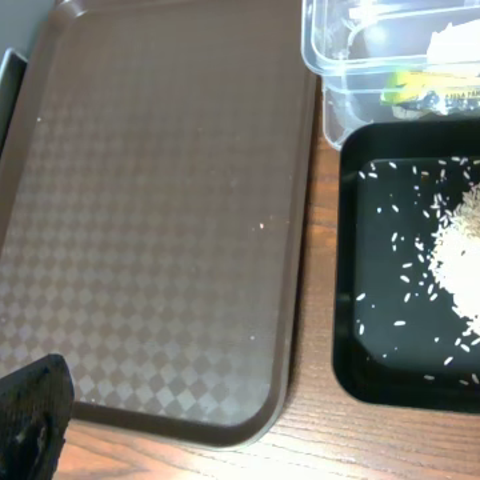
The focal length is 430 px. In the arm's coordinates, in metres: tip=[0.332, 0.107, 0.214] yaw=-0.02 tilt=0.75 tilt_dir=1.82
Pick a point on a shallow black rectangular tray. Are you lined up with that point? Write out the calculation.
Shallow black rectangular tray: pixel (384, 358)
Where the gripper would land if lowered vertically: (357, 377)
Gap right in the image ~ 0.019 m
Gap up in the image ~ 0.013 m
Image right, in the arm's axes = (cos(yaw), sin(yaw)) = (cos(-0.02), sin(-0.02)) = (1.000, -0.020)
Image up, in the arm's axes = (-sin(yaw), cos(yaw)) = (0.020, 1.000)
Move = gap right * image right + gap up * image up = 0.019 * (1.000, -0.020) + 0.013 * (0.020, 1.000) = (0.019, 0.013) m
New position = tip + move = (0.332, 0.107) + (0.019, 0.013) = (0.351, 0.120) m
Length of the move = sqrt(0.019**2 + 0.013**2) = 0.023 m
Lined up (within 0.02 m)? 0.023 >= 0.02, so no
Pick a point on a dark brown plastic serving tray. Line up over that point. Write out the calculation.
Dark brown plastic serving tray: pixel (136, 271)
Where the gripper would land if lowered vertically: (357, 377)
Gap right in the image ~ -0.179 m
Gap up in the image ~ 0.083 m
Image right, in the arm's axes = (cos(yaw), sin(yaw)) = (cos(-0.02), sin(-0.02)) = (1.000, -0.020)
Image up, in the arm's axes = (-sin(yaw), cos(yaw)) = (0.020, 1.000)
Move = gap right * image right + gap up * image up = -0.179 * (1.000, -0.020) + 0.083 * (0.020, 1.000) = (-0.177, 0.087) m
New position = tip + move = (0.332, 0.107) + (-0.177, 0.087) = (0.155, 0.194) m
Length of the move = sqrt((-0.177)**2 + 0.087**2) = 0.197 m
Lined up before moving (within 0.02 m)? 0.197 >= 0.02, so no
